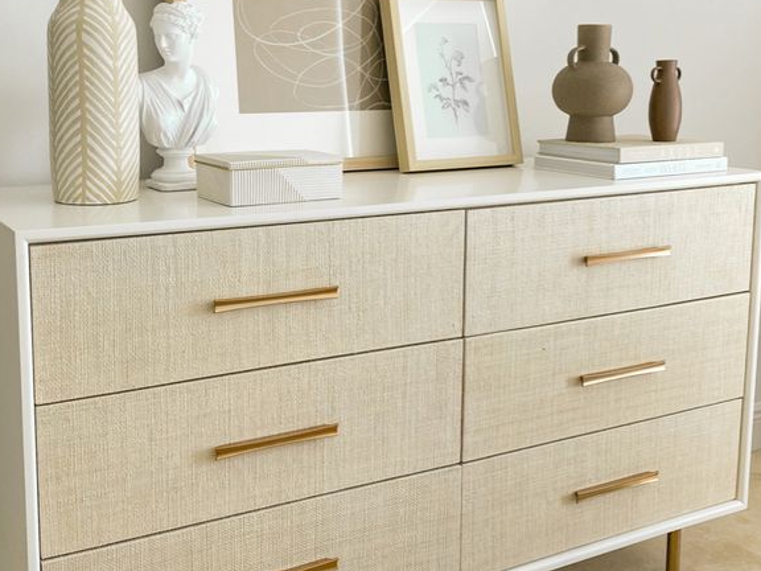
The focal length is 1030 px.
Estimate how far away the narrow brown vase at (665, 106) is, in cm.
187.2
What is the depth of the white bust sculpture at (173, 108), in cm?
162.7
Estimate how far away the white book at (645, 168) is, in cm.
179.1
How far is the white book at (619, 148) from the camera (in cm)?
178.9
